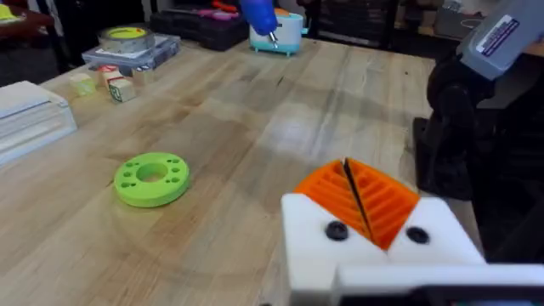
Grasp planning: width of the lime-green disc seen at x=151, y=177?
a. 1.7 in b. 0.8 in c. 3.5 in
c.
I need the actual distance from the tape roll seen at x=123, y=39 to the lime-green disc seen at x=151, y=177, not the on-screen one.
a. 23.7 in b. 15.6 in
b.
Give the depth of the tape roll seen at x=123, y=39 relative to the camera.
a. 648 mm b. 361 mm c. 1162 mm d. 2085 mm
a.
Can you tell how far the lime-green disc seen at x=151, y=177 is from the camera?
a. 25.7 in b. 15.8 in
b.
